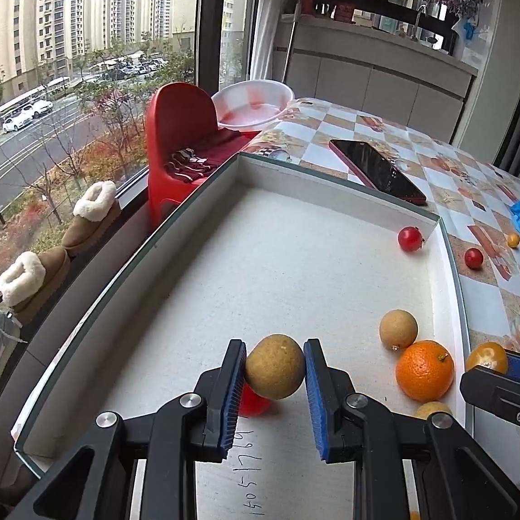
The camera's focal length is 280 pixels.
Q1. i wonder if the brown round fruit at 275,363 is wider than 1.3 centimetres
Answer yes or no.
A1. Yes.

Q2. how far is the orange at 424,367 from the brown round fruit at 275,363 in real life
I need it in centimetres. No need to be exact. Just the number.
A2. 9

